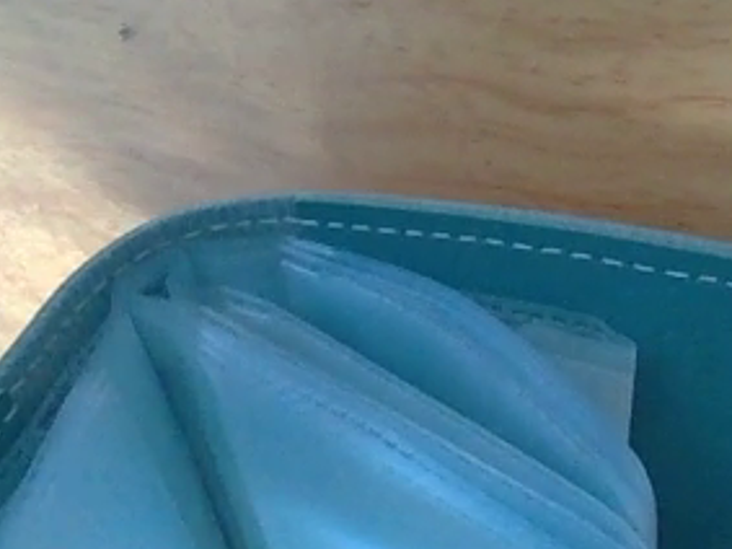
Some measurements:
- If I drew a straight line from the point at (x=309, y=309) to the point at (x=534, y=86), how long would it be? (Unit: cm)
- 3.3 centimeters
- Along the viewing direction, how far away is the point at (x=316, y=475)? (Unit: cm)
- 10.6 centimeters
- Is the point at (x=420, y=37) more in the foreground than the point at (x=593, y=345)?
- no
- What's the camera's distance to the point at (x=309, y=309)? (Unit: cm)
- 10.8 centimeters
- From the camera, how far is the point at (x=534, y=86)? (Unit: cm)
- 10.8 centimeters
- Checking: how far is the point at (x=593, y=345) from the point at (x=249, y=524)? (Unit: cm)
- 4.8 centimeters
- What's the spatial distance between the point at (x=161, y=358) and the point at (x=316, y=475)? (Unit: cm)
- 2.2 centimeters
